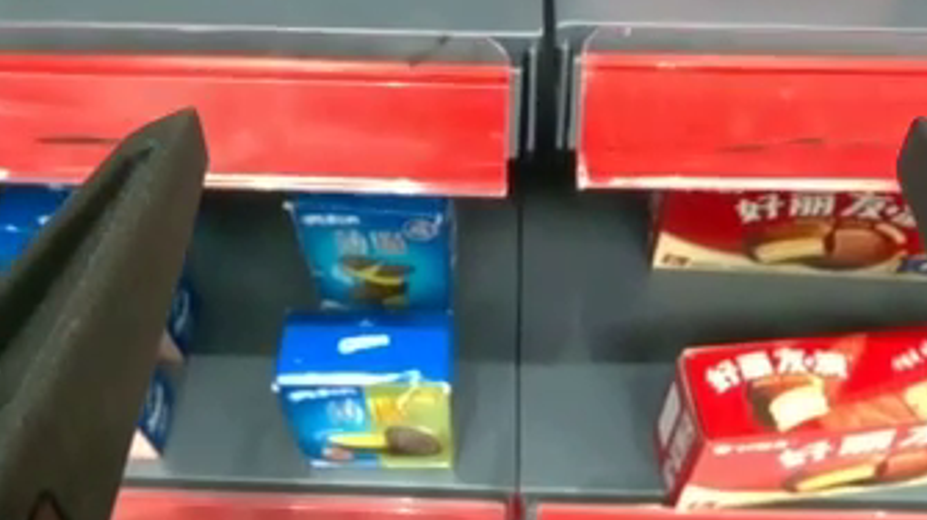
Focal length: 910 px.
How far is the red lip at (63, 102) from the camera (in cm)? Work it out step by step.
Real span ≈ 3.9 cm
Endpoints: (63, 53), (63, 181)
Span in the image = 181 - 53 = 128 px
Distance = focal length · real span / span in the image = 910 · 3.9 / 128 = 27.7 cm
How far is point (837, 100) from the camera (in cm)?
24.8
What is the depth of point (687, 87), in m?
0.25
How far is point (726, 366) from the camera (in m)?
0.50
